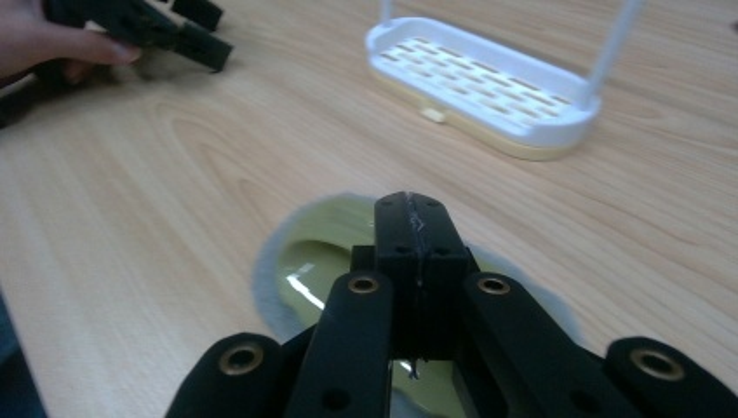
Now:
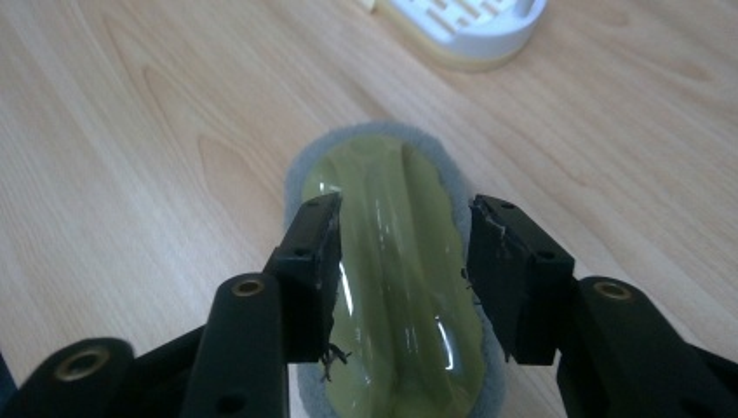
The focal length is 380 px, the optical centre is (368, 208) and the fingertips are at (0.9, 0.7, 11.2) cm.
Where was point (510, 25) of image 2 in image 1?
[575, 116]
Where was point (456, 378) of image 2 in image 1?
out of view
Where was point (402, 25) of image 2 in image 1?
[473, 128]
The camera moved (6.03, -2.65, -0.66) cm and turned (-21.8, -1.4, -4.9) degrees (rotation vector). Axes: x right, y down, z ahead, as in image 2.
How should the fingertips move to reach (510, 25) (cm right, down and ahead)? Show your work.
In image 1: (575, 116)
Lens distortion: small
Corrected for the turn = (575, 116) rotated by (21.8, 1.4, 4.9) degrees = (642, -41)
Parallax in x = 642 − 510 = 132 px
Pixels from centre = 642 − 368 = 274 px
Depth = (focal length × move right − pixels from centre × move ahead) / parallax = (380 × 6.03 − 274 × (-0.66)) / 132 = (2291.4 − (-180.84)) / 132 = 2472.24 / 132 = 18.7 cm
Right of the camera = (x − centre x) × depth / focal length = (510 − 368) × 18.7 / 380 = 7.0 cm
Down from the camera = (y − centre y) × depth / focal length = (25 − 208) × 18.7 / 380 = -9.0 cm
From the fingertips = (right, down, depth) − fingertips = (7.0, -9.0, 18.7) − (0.9, 0.7, 11.2) = (6.1, -9.7, 7.5) cm
Would the fingertips close on that exact spot? no
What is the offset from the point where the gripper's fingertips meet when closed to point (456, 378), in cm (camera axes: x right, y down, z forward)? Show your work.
In image 1: out of view, so can't triangulate
Estimated depth ≈ 12.5 cm
Right of the camera = (x − centre x) × depth / focal length = (456 − 368) × 12.5 / 380 = 2.9 cm
Down from the camera = (y − centre y) × depth / focal length = (378 − 208) × 12.5 / 380 = 5.6 cm
From the fingertips = (right, down, depth) − fingertips = (2.9, 5.6, 12.5) − (0.9, 0.7, 11.2) = (2.0, 4.9, 1.3) cm
Would the fingertips close on that exact spot? no
